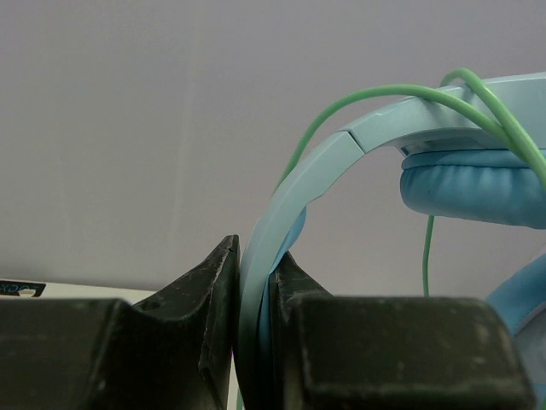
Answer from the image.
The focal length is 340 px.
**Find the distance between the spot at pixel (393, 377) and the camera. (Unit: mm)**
29

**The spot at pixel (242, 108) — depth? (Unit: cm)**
50.9

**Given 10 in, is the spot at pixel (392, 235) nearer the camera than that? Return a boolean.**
false

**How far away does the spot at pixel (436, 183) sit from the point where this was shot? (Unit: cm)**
12.0

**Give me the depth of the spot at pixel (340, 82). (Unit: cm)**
49.8

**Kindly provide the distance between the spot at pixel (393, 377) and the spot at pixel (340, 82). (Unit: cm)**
52.1

